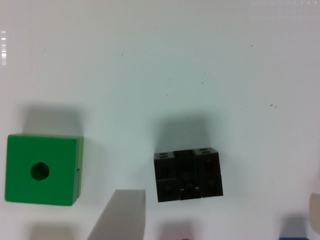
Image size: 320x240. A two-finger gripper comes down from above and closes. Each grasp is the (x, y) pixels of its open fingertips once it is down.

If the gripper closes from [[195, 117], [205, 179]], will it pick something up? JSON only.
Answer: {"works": false, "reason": "finger_hits_object"}

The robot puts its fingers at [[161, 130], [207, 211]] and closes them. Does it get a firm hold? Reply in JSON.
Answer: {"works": true}

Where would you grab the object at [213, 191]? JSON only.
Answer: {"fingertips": [[181, 139], [189, 202]]}

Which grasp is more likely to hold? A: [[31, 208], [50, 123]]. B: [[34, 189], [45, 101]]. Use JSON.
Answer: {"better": "A", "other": "finger_hits_object"}

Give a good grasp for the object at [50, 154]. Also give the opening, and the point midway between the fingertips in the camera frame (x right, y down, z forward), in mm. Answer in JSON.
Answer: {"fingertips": [[4, 163], [92, 168]], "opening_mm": 83, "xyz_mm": [-107, 45, 294]}

